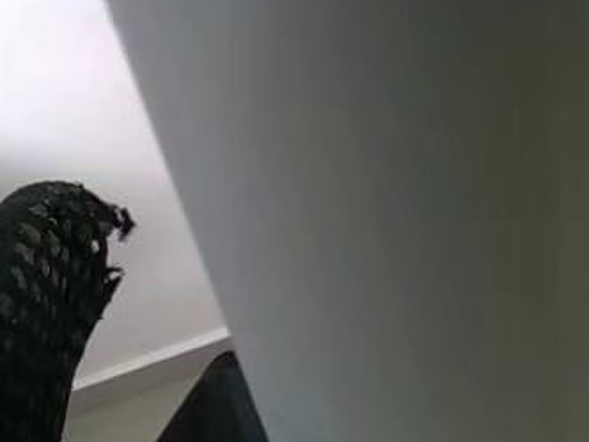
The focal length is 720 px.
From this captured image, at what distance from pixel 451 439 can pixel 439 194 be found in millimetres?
24

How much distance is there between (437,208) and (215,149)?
14mm

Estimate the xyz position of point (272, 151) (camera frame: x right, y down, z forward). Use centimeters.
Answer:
(-0.1, -0.4, 4.3)

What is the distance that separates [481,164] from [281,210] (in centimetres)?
1.3

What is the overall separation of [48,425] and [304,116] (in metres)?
0.053

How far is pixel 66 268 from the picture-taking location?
83 mm

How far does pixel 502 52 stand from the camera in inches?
1.49

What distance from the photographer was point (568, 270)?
48 millimetres

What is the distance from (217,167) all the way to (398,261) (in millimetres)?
13

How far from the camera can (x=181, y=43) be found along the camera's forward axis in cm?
4.1

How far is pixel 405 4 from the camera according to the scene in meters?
0.037

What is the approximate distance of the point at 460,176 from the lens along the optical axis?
0.042 metres

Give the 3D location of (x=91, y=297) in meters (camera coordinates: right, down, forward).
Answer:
(-0.025, 0.009, 0.087)

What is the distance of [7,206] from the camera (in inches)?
3.36

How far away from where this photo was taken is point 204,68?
0.136 ft

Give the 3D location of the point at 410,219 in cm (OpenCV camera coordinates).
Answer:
(0.7, 0.0, 4.4)

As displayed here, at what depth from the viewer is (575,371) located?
0.053m
